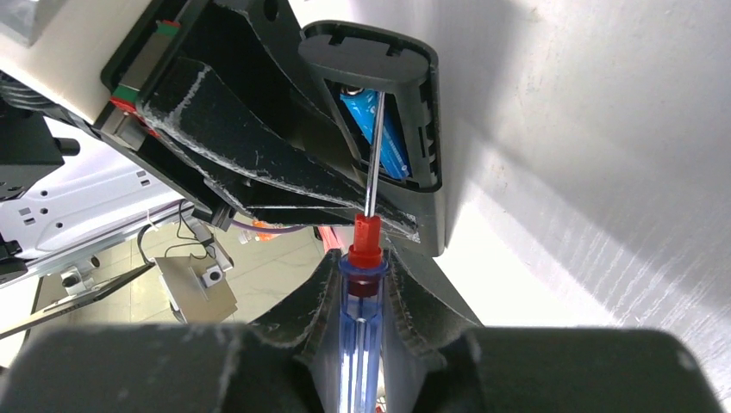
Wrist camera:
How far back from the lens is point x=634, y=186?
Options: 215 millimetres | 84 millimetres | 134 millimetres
84 millimetres
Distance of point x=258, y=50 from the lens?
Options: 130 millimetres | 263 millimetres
130 millimetres
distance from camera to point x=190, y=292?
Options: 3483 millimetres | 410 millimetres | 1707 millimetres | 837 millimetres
837 millimetres
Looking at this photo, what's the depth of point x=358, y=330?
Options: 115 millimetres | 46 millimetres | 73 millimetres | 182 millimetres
115 millimetres
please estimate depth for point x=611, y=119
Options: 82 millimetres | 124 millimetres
82 millimetres
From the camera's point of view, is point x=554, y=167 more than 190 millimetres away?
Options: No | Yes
No
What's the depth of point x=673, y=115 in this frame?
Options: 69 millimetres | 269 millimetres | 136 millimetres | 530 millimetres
69 millimetres
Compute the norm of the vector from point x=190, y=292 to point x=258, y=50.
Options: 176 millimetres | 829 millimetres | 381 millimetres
829 millimetres
